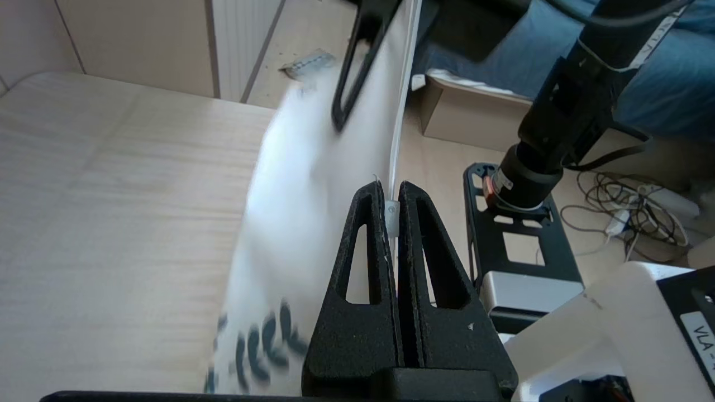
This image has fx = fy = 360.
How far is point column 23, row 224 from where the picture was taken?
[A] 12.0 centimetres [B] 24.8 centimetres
B
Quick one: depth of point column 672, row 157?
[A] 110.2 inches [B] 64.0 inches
B
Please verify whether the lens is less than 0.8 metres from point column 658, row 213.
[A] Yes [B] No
B
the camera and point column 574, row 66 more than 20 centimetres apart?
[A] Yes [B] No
A
